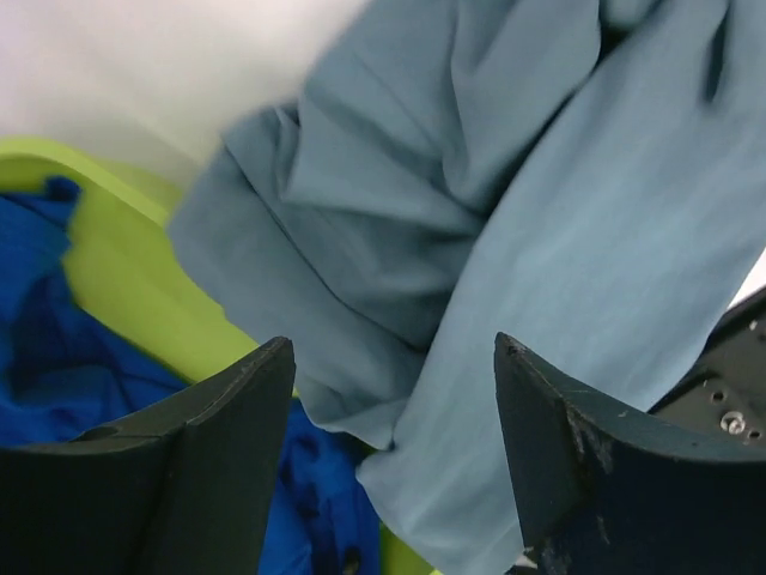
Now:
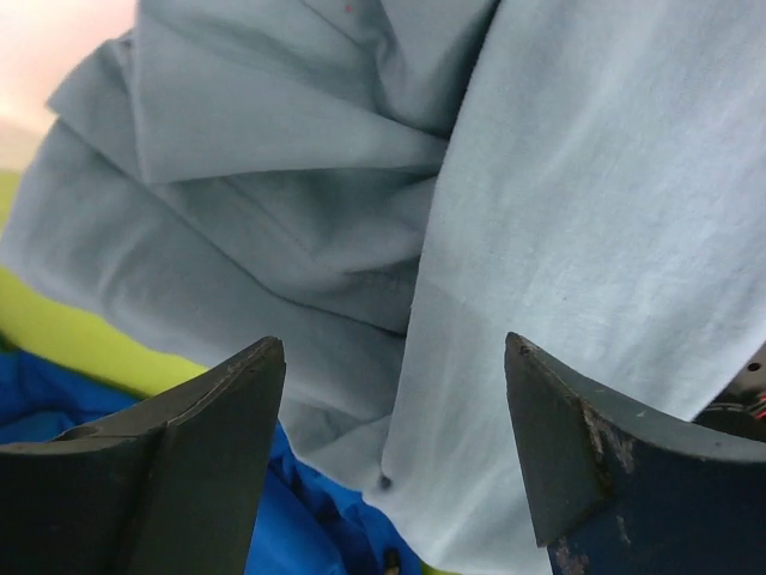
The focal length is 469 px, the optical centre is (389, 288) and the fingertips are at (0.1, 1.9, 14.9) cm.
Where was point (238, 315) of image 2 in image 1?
[308, 308]
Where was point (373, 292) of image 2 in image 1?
[406, 313]
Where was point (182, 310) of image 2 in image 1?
[273, 295]
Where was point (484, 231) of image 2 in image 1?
[503, 280]
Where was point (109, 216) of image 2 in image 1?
[241, 217]
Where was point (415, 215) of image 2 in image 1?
[450, 263]
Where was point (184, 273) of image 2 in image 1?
[278, 270]
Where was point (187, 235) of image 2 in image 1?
[286, 244]
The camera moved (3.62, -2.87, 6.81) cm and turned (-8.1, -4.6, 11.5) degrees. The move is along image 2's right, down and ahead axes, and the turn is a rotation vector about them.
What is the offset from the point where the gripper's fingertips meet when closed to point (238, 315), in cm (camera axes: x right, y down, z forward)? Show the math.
Same point in image 1: (308, 308)
Lens distortion: small
Corrected for the turn = (308, 308) rotated by (8.1, 4.6, -11.5) degrees = (345, 254)
Shift in x = 345 - 238 = 107 px
Pixels from centre = 345 - 389 = -44 px
Depth = (focal length · move right - pixels from centre · move ahead) / shift = (469 · 3.62 - (-44) · 6.81) / 107 = (1697.78 - (-299.64)) / 107 = 1997.42 / 107 = 18.7 cm
Right of the camera = (x - centre x) · depth / focal length = (238 - 389) · 18.7 / 469 = -6.0 cm
Down from the camera = (y - centre y) · depth / focal length = (315 - 288) · 18.7 / 469 = 1.1 cm
Offset = (right, down, depth) - fingertips = (-6.0, 1.1, 18.7) - (0.1, 1.9, 14.9) = (-6.1, -0.8, 3.8) cm
Is that point where the fingertips would close? no
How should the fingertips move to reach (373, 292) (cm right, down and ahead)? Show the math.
Same point in image 1: (406, 313)
Lens distortion: small
Corrected for the turn = (406, 313) rotated by (8.1, 4.6, -11.5) degrees = (442, 239)
Shift in x = 442 - 373 = 69 px
Pixels from centre = 442 - 389 = 53 px
Depth = (focal length · move right - pixels from centre · move ahead) / shift = (469 · 3.62 - 53 · 6.81) / 69 = (1697.78 - 360.93) / 69 = 1336.85 / 69 = 19.4 cm
Right of the camera = (x - centre x) · depth / focal length = (373 - 389) · 19.4 / 469 = -0.7 cm
Down from the camera = (y - centre y) · depth / focal length = (292 - 288) · 19.4 / 469 = 0.2 cm
Offset = (right, down, depth) - fingertips = (-0.7, 0.2, 19.4) - (0.1, 1.9, 14.9) = (-0.8, -1.7, 4.5) cm
Is that point where the fingertips would close? no
